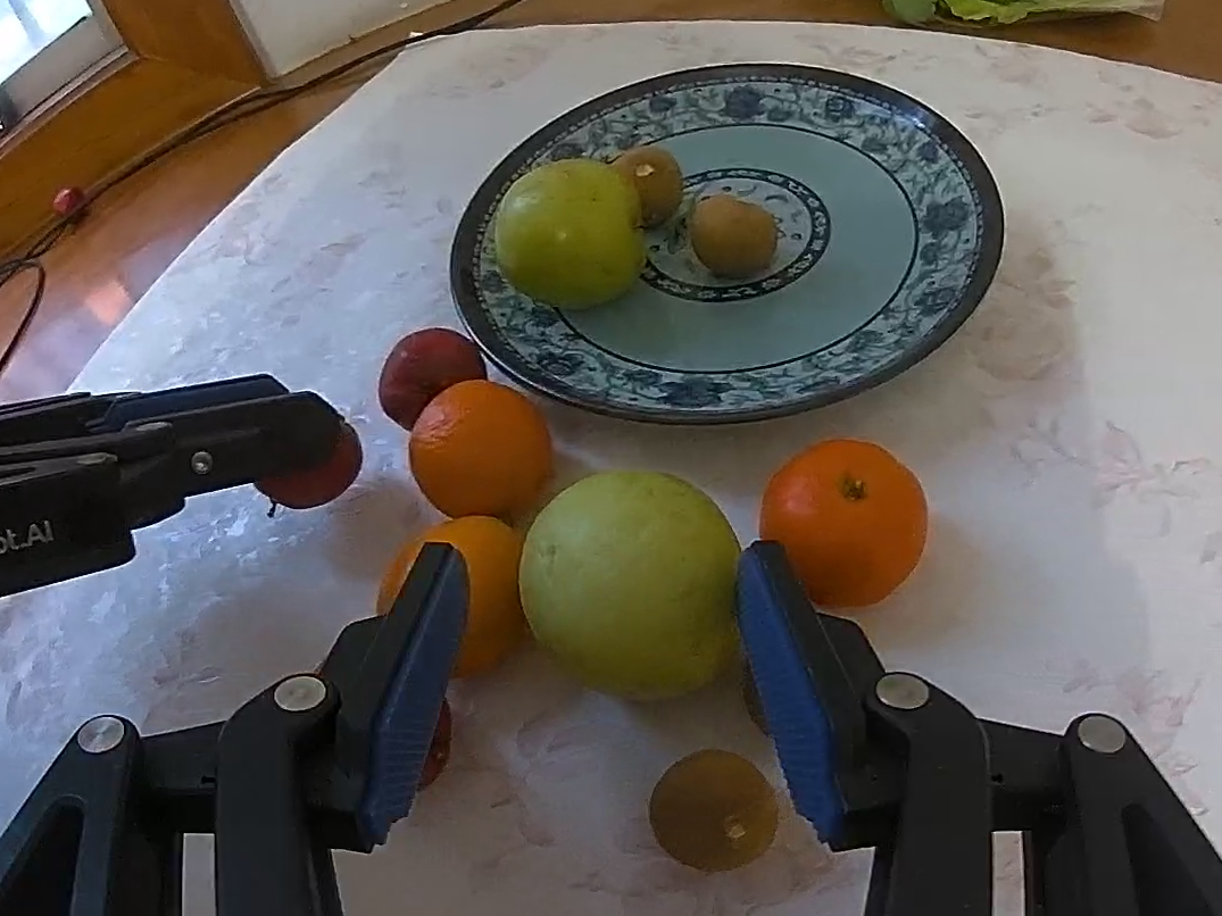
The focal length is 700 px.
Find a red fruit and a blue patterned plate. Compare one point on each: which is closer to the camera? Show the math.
Red fruit: at (424, 361), depth ~ 18.1 cm
Blue patterned plate: at (886, 202), depth ~ 21.3 cm
Comparison: 18.1 < 21.3
Closer: red fruit
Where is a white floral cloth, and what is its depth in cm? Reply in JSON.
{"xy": [1188, 377], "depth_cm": 14.8}
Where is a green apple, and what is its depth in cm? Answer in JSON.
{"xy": [633, 557], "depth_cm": 11.1}
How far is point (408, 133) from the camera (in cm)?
33.9
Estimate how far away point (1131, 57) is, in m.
0.261
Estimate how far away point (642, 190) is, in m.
0.214
